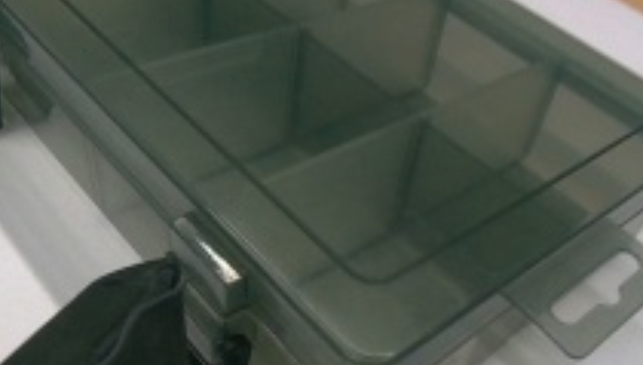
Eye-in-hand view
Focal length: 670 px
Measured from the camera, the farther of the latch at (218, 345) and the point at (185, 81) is the point at (185, 81).
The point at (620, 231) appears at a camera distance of 15 cm.
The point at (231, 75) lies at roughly 19 cm from the camera.
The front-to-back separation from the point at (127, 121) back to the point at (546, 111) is 3 cm.
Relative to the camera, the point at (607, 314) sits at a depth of 13 cm.
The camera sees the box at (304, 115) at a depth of 21 cm.
